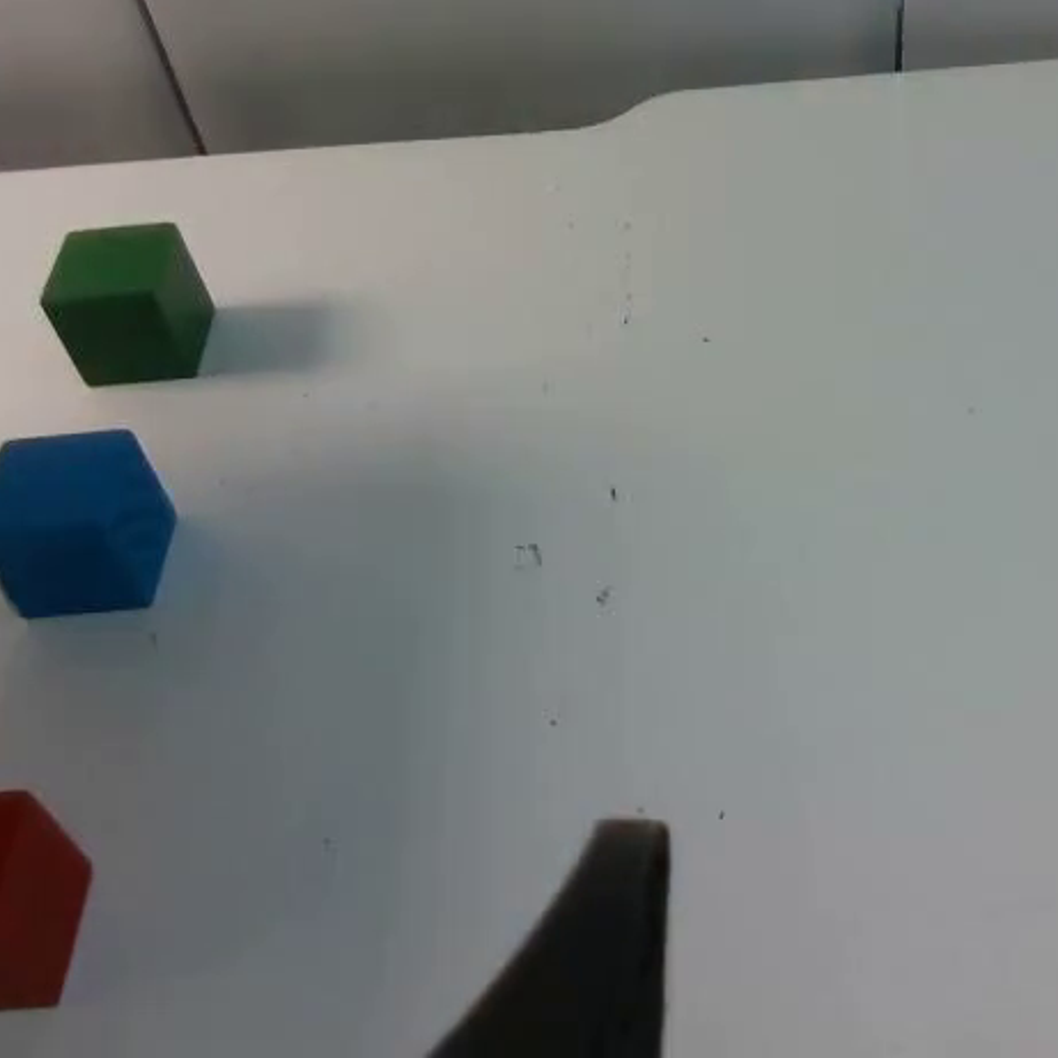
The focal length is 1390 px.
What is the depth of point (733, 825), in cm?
47.7
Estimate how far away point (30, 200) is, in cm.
75.2
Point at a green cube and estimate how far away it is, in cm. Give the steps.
Position in the image: (129, 301)
Endpoints: (45, 311), (209, 297)
Apparent size = sqrt((209 - 45)**2 + (311 - 297)**2) = 165 px
Actual size ~ 7.2 cm
Distance from the camera = focal length * actual size / apparent size = 1390 * 7.2 / 165 = 60.7 cm
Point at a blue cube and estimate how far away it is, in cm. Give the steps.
Position in the image: (81, 524)
Endpoints: (75, 433), (89, 614)
Apparent size = sqrt((89 - 75)**2 + (614 - 433)**2) = 182 px
Actual size ~ 7.1 cm
Distance from the camera = focal length * actual size / apparent size = 1390 * 7.1 / 182 = 54.2 cm
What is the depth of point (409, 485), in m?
0.59
